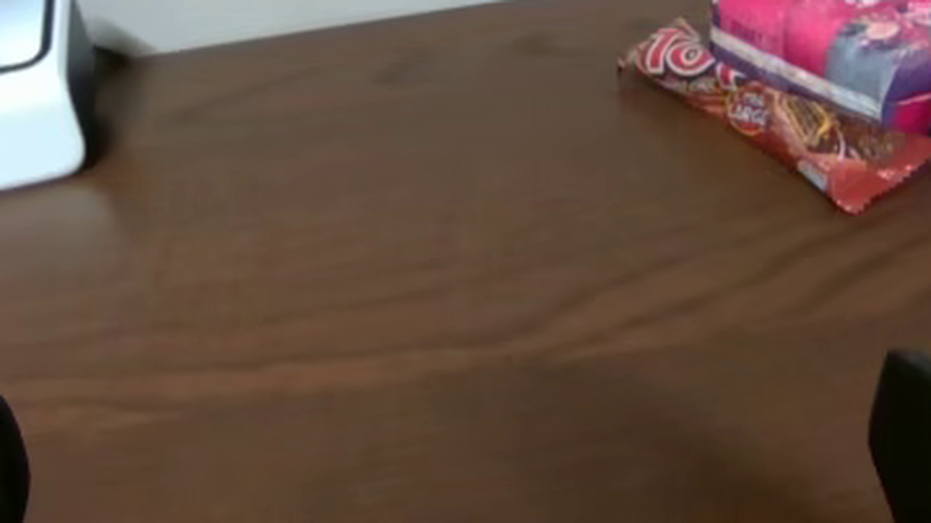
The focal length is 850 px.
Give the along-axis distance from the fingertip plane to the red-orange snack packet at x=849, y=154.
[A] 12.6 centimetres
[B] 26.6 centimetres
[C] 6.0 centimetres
B
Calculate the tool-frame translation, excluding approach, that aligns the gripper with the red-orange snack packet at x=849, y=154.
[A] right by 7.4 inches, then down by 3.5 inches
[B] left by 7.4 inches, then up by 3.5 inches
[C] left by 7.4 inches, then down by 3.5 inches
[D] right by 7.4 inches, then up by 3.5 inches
A
